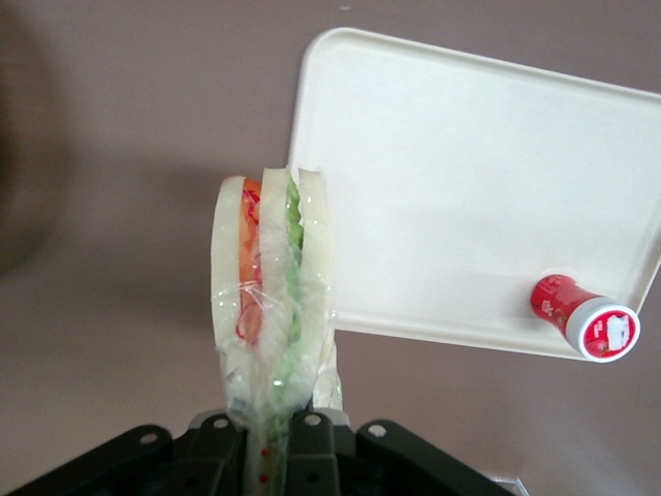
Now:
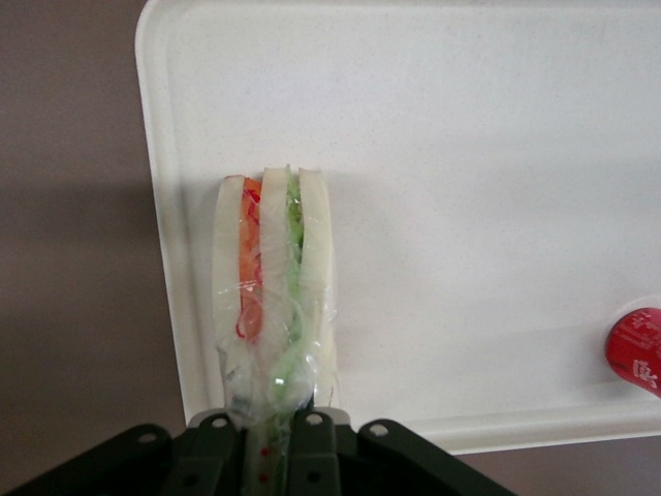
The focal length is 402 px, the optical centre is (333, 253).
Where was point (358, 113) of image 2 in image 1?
[414, 120]
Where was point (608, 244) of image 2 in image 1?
[544, 229]
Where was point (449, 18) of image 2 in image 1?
[477, 77]
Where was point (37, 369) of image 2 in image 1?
[191, 233]
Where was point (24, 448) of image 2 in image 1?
[169, 281]
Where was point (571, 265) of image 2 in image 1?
[519, 237]
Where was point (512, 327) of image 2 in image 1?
[477, 268]
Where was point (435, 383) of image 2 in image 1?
[423, 294]
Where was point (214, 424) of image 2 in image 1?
on the gripper
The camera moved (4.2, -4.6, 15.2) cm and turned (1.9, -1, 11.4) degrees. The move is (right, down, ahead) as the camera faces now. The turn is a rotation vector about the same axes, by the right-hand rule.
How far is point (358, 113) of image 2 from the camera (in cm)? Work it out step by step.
In image 1: (414, 120)
Lens distortion: small
Without the rotation = (414, 120) rotated by (-1.9, 1, -11.4) degrees = (394, 120)
Shift in x = 394 - 358 = 36 px
Pixels from centre = 394 - 333 = 61 px
Depth = (focal length * move right - pixels from centre * move ahead) / shift = (402 * 4.2 - 61 * 15.2) / 36 = (1688.4 - 927.2) / 36 = 761.2 / 36 = 21.1 cm
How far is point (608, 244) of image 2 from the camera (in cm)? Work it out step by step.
In image 1: (544, 229)
Lens distortion: small
Without the rotation = (544, 229) rotated by (-1.9, 1, -11.4) degrees = (545, 200)
Shift in x = 545 - 608 = -63 px
Pixels from centre = 545 - 333 = 212 px
Depth = (focal length * move right - pixels from centre * move ahead) / shift = (402 * 4.2 - 212 * 15.2) / (-63) = (1688.4 - 3222.4) / (-63) = -1534 / (-63) = 24.3 cm
